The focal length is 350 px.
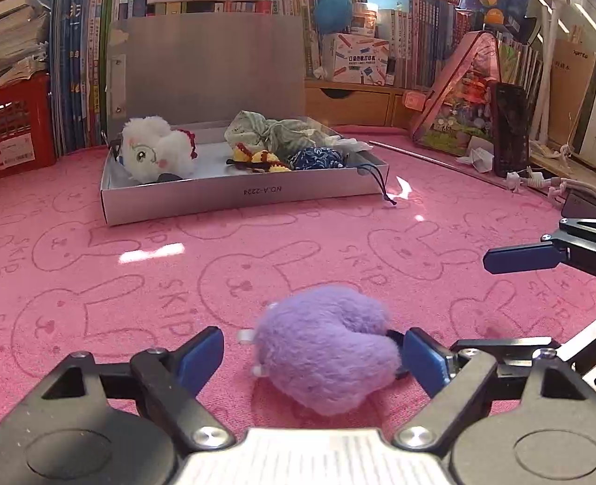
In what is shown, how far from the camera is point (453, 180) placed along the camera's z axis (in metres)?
0.461

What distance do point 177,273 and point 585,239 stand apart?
0.931 ft

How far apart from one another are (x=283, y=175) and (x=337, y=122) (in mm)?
346

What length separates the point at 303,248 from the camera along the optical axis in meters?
0.278

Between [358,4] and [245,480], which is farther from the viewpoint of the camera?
[358,4]

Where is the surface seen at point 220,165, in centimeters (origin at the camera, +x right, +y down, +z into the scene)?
(-9.5, -9.5, 41.7)

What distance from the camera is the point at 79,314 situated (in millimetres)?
193

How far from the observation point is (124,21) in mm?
399

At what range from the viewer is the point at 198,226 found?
0.961 feet

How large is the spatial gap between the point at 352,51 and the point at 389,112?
5.81 inches

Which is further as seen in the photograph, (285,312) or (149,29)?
(149,29)

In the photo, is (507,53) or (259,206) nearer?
(259,206)

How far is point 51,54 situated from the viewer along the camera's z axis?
35.3 centimetres

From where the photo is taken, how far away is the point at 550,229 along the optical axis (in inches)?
14.40

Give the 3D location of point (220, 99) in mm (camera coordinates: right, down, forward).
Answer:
(-120, -219, 495)

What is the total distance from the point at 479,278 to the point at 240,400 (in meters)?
0.214

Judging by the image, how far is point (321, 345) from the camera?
14.1 centimetres
